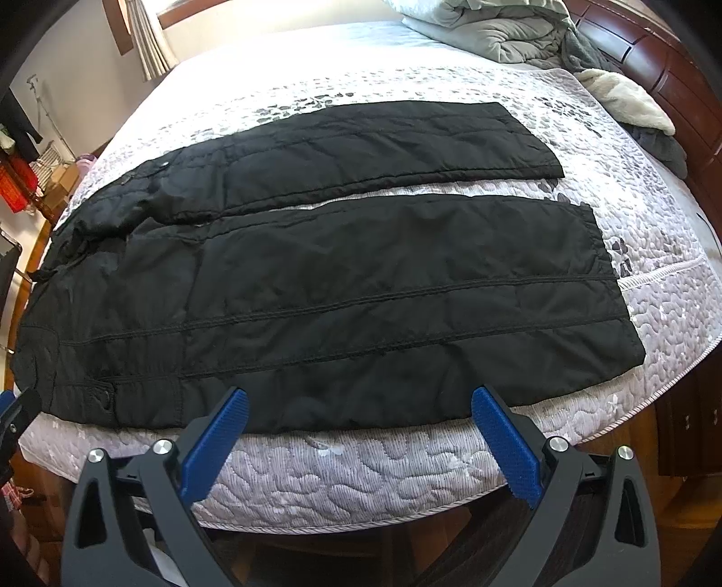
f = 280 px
depth of the point at 469,390: 13.3 centimeters
larger camera distance the point at 183,385 or the point at 210,142: The point at 210,142
the point at 304,448 depth value: 13.4 centimeters
the point at 558,286 distance to camera: 15.0 centimeters
